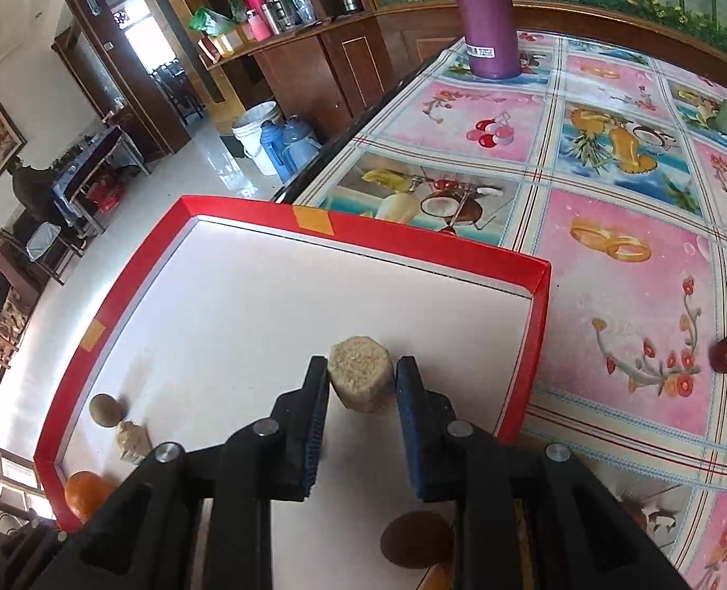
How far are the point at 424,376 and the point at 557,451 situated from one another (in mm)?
74

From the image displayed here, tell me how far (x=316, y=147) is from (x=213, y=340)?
4.703ft

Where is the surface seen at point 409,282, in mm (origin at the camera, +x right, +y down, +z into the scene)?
(23, -6, 163)

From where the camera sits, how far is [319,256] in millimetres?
187

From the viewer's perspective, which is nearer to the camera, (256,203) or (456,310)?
(456,310)

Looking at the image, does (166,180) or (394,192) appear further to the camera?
(166,180)

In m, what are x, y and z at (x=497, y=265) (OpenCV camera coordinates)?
(0.059, -0.013, 0.135)

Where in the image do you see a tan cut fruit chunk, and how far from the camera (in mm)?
(361, 380), 117 mm

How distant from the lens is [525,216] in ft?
0.571

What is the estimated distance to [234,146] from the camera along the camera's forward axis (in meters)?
2.025

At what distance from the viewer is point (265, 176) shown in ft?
5.930

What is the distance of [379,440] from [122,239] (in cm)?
287.6

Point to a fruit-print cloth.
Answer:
(630, 233)

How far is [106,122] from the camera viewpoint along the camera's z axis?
285.9cm

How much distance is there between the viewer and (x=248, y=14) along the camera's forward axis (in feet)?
3.580

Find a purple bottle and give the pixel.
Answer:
(481, 5)

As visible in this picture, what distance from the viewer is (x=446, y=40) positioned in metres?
0.919

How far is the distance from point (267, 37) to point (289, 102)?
1.241 ft

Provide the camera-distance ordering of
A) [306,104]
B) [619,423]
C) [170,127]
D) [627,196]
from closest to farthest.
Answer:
[619,423], [627,196], [306,104], [170,127]

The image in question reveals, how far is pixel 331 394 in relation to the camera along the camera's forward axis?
141 millimetres
